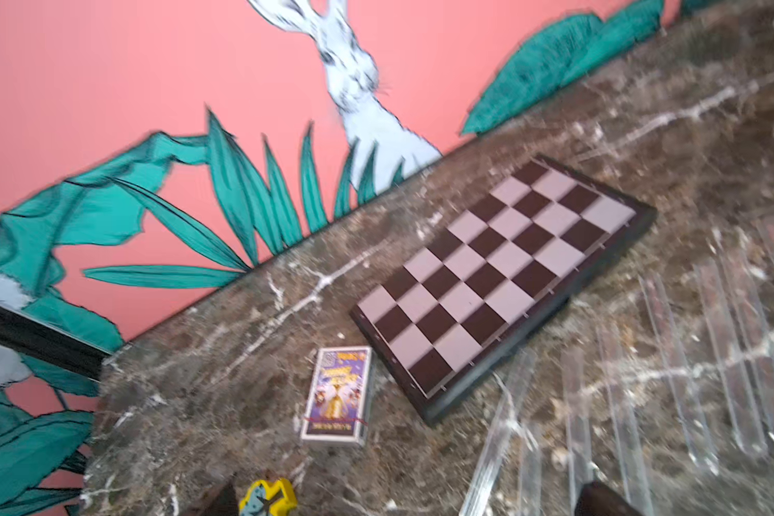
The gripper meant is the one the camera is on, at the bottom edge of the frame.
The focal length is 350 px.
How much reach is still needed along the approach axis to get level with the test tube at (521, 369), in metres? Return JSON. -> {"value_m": 0.192}
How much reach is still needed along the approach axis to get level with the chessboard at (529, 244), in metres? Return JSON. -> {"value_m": 0.271}
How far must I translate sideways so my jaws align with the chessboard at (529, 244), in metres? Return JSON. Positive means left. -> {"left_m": -0.127}
